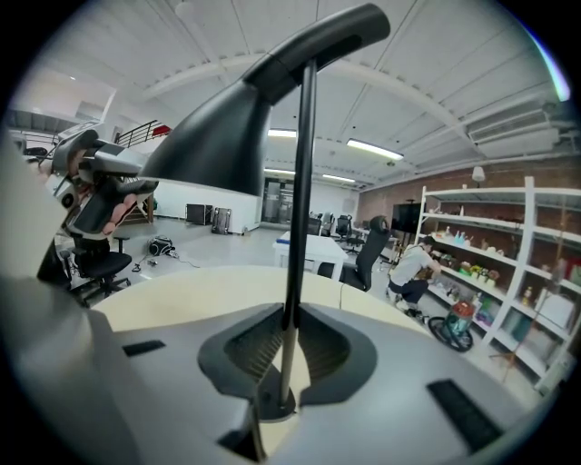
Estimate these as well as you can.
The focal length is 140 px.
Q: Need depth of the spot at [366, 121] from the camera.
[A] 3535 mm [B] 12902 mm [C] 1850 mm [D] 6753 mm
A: C
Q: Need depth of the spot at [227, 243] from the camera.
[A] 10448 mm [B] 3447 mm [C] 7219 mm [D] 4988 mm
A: B
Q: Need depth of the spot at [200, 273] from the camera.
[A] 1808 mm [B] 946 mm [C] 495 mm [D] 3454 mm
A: C
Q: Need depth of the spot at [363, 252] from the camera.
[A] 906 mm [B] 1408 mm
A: B
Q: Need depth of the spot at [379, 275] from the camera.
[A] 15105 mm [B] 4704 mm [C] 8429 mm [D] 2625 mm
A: D
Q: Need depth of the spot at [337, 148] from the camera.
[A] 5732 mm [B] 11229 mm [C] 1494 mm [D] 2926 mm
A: D
